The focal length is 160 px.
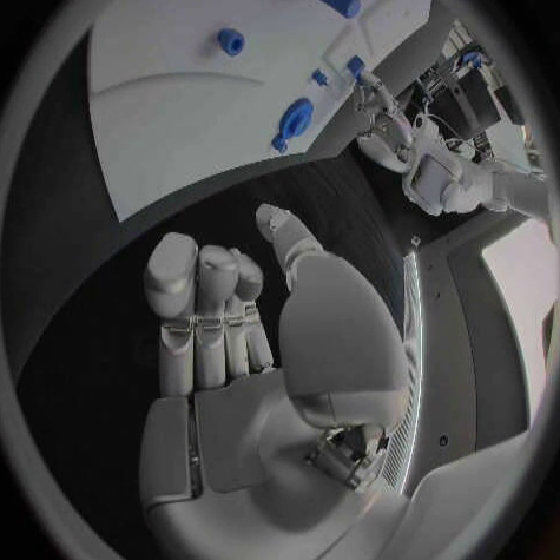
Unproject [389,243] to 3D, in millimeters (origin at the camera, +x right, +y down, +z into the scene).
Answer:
(1613, -427, 1996)

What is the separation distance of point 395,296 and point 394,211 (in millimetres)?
1315

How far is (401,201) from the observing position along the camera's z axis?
2.09 meters

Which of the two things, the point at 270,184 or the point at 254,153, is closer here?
the point at 254,153

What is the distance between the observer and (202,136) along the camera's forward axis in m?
0.12

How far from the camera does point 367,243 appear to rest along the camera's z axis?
1.49 m

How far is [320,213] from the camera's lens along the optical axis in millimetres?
1118

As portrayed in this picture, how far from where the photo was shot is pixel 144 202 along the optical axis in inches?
4.71

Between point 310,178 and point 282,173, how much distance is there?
0.32 meters

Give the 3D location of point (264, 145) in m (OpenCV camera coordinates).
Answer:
(-0.023, -0.167, 0.212)

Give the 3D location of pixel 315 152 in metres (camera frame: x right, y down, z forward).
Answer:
(0.110, -0.310, 0.418)

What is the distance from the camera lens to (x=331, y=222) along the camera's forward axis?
118.2cm

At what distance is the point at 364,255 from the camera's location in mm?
1391

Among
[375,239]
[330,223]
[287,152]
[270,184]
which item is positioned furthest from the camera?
[375,239]

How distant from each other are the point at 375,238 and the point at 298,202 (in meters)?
1.20

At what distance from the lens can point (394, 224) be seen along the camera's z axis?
2.30 m

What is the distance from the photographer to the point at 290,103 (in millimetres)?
162

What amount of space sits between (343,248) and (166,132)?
4.126ft

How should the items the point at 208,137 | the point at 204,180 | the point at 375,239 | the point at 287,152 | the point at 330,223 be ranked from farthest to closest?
the point at 375,239 > the point at 330,223 > the point at 287,152 > the point at 204,180 > the point at 208,137

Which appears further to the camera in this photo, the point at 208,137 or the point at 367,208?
the point at 367,208

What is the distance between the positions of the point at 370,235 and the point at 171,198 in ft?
6.14

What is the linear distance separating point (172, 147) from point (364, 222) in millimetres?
1870

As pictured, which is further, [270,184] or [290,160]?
[270,184]
